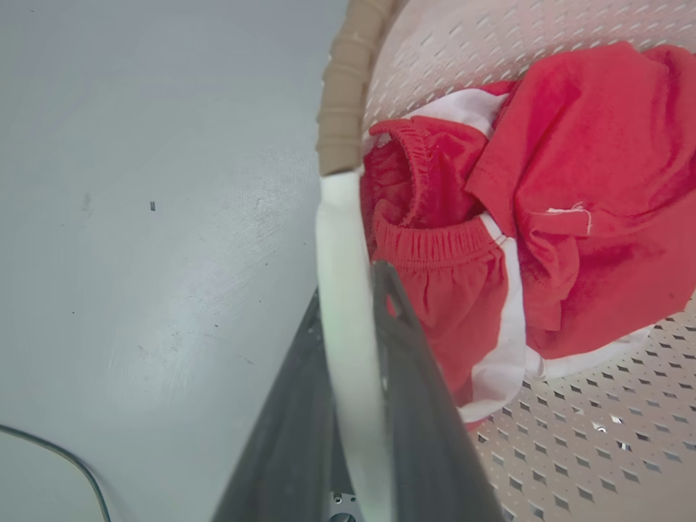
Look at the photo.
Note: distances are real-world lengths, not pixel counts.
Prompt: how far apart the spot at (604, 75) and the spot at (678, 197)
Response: 9.6 cm

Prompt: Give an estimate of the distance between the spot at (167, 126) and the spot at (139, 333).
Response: 24.1 cm

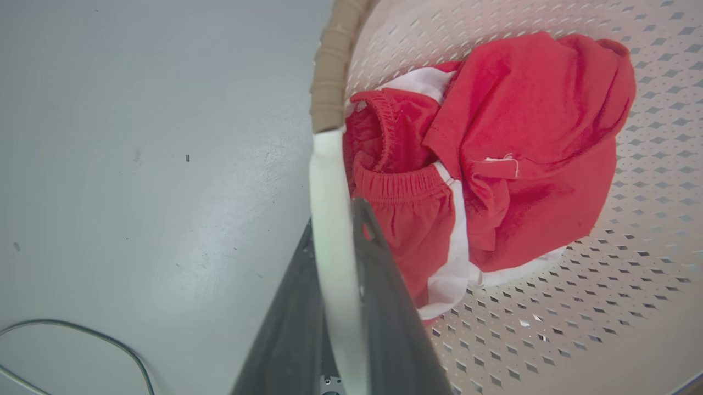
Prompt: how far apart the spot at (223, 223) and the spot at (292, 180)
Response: 12.6 cm

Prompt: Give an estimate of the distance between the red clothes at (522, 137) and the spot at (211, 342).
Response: 52.2 cm

